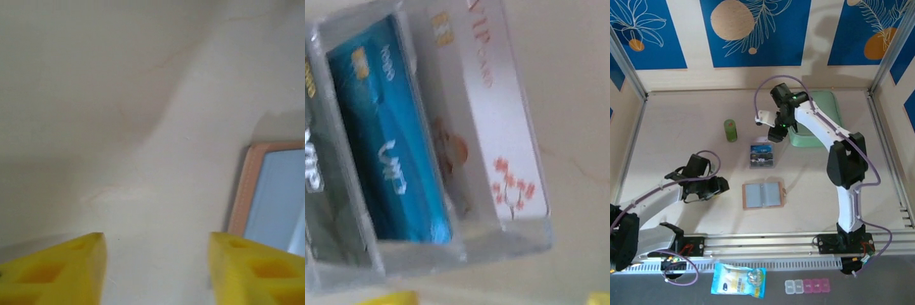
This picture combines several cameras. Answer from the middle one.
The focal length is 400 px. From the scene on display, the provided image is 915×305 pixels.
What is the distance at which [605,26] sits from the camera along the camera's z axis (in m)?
0.200

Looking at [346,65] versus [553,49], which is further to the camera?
[553,49]

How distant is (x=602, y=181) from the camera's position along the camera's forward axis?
20.4 cm

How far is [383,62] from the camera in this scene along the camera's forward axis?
15.4 centimetres

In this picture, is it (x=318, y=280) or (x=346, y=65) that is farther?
(x=318, y=280)

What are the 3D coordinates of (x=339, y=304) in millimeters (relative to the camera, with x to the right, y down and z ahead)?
(-61, 79, 212)

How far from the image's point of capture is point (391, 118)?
0.519ft

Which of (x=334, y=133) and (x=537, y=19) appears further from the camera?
(x=537, y=19)

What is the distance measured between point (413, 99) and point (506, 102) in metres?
0.034

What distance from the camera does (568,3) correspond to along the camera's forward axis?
199 mm

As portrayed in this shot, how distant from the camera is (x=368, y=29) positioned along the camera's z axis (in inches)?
6.11

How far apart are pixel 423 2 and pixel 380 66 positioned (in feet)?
0.094

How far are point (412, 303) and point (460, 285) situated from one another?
132mm

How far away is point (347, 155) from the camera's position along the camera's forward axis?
0.162 metres

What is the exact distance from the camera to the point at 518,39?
20.1cm

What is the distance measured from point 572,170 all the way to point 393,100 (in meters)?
0.102

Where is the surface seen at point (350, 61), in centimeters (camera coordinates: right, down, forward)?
(-4.2, -3.6, 16.6)

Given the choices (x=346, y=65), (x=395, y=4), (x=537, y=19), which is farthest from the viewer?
(x=537, y=19)

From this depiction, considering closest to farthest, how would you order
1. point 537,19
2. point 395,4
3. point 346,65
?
point 395,4 → point 346,65 → point 537,19

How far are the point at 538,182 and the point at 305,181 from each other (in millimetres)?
106

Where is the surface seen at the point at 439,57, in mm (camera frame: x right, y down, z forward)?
(-7, -36, 155)

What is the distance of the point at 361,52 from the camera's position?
0.526ft

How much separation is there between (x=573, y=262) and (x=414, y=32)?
0.140 meters
